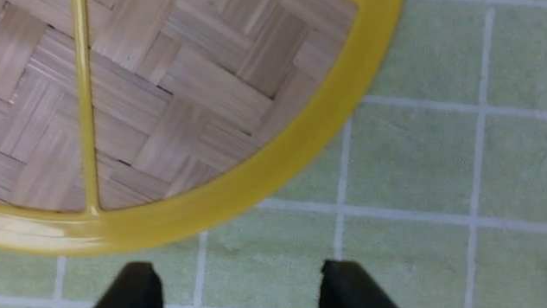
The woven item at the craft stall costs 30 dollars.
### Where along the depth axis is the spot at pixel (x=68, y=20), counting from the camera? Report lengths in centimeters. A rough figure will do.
It's about 23 cm away.

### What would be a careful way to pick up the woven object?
Grip it gently by its smooth yellow rim and avoid pressing on the woven part.

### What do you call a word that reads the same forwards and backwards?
A palindrome

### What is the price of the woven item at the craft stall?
30 dollars

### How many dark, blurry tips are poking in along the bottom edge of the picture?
Two

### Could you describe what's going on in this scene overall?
A flat woven piece in pale brown tones, with a curved, shiny yellow rim and a thin yellow strip across it, fills the upper left. It sits over a green surface marked with a grid of pale lines. Two dark, out-of-focus gripper tips show at the bottom.

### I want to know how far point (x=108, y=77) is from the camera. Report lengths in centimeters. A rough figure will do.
23 cm from the camera.

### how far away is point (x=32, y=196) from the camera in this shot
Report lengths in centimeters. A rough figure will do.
Roughly 24 cm.

